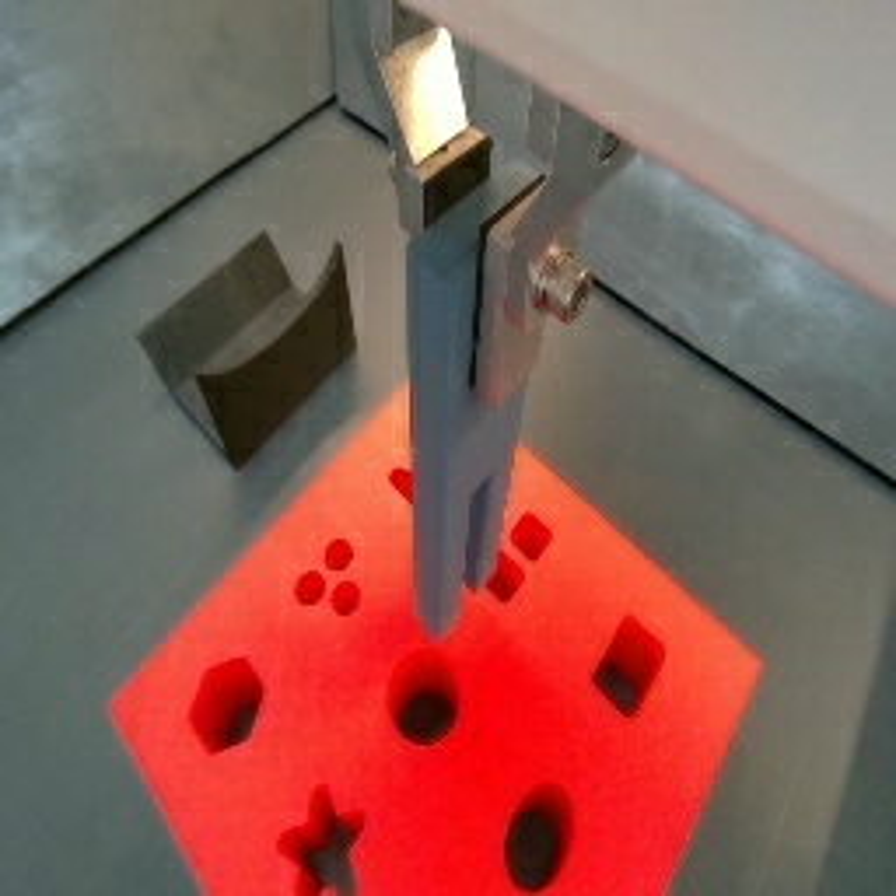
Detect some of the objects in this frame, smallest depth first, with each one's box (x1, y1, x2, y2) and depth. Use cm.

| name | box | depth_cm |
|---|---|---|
| red shape sorter board | [112, 392, 760, 896] | 25.6 |
| dark gray curved block | [140, 234, 357, 466] | 43.2 |

